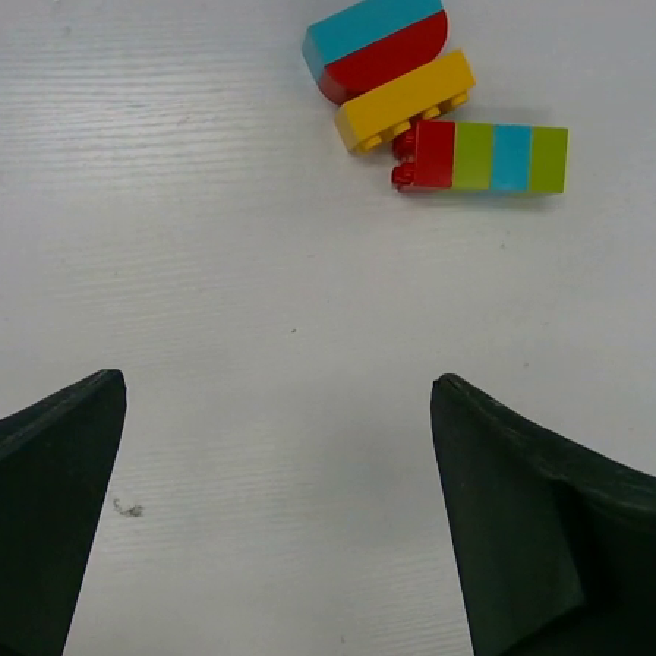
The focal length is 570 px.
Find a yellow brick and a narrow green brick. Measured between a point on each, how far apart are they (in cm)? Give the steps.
Yellow brick: at (374, 119), depth ≈ 26.9 cm
Narrow green brick: at (549, 141), depth ≈ 27.5 cm
Gap in the image plane ≈ 8.7 cm
Depth gap = 27.5 - 26.9 = 0.6 cm
Straight-line distance = √(gap in the image plane² + depth gap²) = √(8.7² + 0.6²) = 8.7 cm
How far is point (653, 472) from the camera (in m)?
0.334
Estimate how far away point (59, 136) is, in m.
0.286
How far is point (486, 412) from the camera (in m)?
0.112
